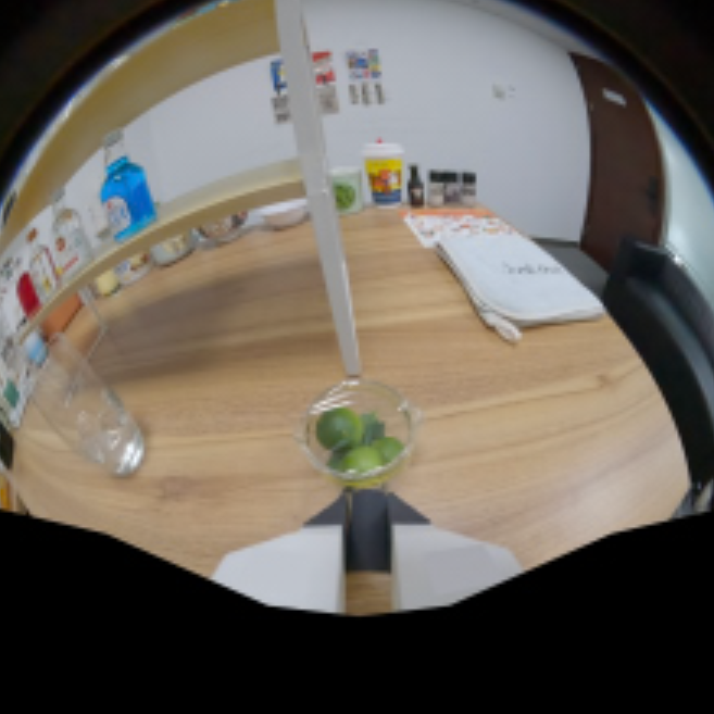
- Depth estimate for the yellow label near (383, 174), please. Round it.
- 0.48m.
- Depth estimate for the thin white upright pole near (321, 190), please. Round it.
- 0.13m.
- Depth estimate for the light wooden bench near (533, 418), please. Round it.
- 0.19m.
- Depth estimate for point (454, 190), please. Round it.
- 0.51m.
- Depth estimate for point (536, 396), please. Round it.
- 0.20m.
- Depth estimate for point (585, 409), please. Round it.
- 0.18m.
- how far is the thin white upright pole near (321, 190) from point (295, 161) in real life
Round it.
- 0.15m.
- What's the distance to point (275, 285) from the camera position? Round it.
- 0.36m.
